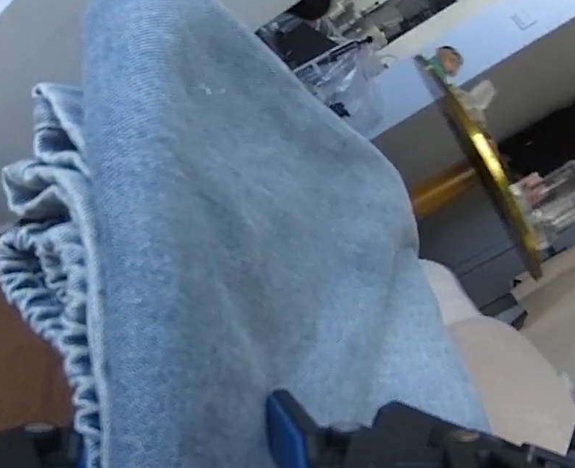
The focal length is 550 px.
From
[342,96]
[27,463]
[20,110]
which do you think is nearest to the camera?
[27,463]

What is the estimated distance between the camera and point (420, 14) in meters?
2.868

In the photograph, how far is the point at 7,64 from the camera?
0.456 meters

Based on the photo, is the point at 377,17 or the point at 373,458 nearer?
the point at 373,458

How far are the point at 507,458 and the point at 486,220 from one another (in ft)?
8.705

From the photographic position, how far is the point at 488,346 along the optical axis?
1.716 ft

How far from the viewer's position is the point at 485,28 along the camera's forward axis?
1.877m

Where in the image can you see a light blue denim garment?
(225,227)

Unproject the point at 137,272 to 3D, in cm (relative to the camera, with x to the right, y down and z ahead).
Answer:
(-3.0, 0.8, 10.5)

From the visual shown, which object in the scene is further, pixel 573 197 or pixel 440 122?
pixel 440 122

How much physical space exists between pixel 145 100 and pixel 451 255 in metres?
2.665

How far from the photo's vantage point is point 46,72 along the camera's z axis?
0.488 metres

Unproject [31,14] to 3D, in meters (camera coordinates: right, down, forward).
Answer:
(-0.224, -0.205, 0.422)

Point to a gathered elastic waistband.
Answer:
(42, 271)

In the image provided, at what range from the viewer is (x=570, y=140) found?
227.2cm

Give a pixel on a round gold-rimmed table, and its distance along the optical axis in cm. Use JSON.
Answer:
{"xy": [496, 168], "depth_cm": 82.7}

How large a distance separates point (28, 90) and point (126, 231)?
47.5 centimetres

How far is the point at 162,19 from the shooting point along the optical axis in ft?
0.425

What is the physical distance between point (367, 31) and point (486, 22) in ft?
3.560

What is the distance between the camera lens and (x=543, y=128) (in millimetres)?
2355
